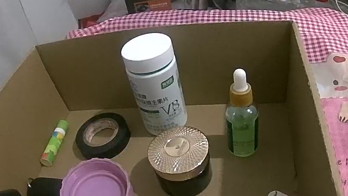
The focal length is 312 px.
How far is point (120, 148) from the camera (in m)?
0.358
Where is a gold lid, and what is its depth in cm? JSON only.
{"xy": [180, 160], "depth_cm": 29.0}
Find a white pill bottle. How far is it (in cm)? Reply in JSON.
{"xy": [155, 83], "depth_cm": 31.0}
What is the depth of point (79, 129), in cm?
39.4
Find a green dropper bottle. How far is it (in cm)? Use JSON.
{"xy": [241, 124], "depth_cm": 29.6}
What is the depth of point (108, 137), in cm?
36.9
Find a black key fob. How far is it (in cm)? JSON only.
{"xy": [42, 189], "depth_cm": 31.9}
